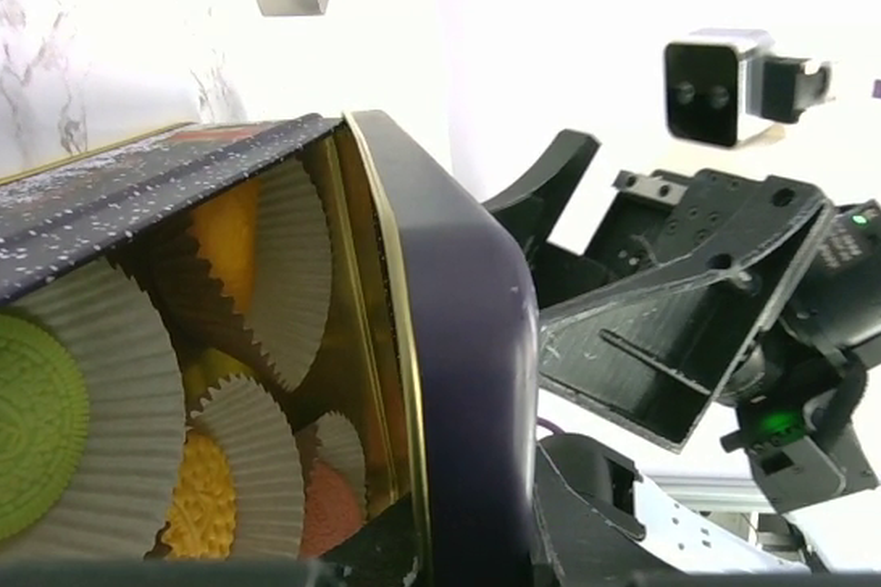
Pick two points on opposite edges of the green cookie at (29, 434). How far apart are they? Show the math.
True span ≈ 4.1 cm
Edges: (29, 321), (29, 526)
Apparent span = 526 - 321 = 205 px
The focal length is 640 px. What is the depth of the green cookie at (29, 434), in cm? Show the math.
Distance = focal length × true span / apparent span = 640 × 4.1 / 205 = 12.8 cm
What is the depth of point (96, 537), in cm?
13.3
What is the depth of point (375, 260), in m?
0.230
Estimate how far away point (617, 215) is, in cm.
29.3
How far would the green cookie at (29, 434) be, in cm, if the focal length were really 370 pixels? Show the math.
Distance = focal length × true span / apparent span = 370 × 4.1 / 205 = 7.4 cm
